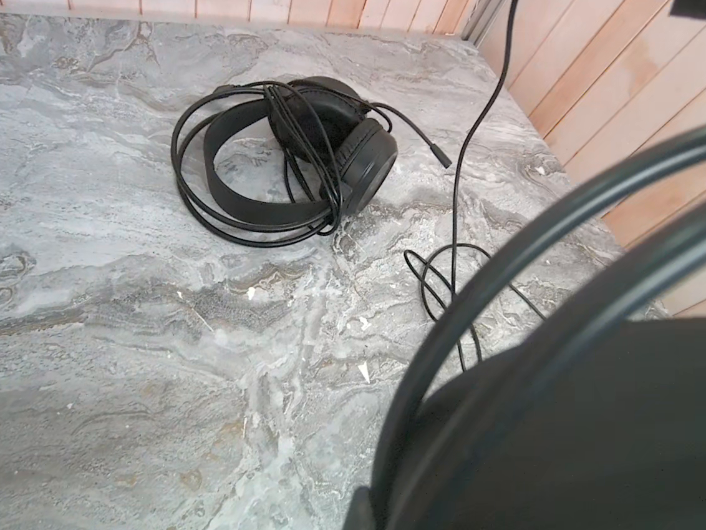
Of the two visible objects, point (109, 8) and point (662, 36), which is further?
point (662, 36)

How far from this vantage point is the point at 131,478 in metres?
0.32

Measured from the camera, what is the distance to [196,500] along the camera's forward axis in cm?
32.0

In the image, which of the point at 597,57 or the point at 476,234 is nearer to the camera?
the point at 476,234

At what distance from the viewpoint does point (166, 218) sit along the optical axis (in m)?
0.42

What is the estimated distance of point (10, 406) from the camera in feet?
1.03

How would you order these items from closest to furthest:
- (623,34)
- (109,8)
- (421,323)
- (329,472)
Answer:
(329,472), (421,323), (109,8), (623,34)

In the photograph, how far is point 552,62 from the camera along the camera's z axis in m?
0.77

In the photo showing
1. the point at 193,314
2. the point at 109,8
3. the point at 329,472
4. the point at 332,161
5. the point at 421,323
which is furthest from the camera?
the point at 109,8

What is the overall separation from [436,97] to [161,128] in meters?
0.43

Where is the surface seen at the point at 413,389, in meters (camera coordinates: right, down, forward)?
(0.012, 0.023, 0.082)

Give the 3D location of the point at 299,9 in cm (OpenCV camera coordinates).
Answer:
(-8.2, -37.7, 67.6)

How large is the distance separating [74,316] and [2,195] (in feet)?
0.41

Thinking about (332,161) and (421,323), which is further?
(421,323)

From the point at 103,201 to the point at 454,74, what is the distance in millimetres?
613

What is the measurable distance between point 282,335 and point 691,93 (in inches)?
27.63

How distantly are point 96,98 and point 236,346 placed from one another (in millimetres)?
292

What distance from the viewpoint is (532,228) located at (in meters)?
0.08

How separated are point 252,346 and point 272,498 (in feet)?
0.39

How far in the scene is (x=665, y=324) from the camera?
0.08m

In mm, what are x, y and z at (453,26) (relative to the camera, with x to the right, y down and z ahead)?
(210, -460, 859)

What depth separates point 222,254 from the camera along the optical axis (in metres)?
0.43

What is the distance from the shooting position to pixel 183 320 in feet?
1.25
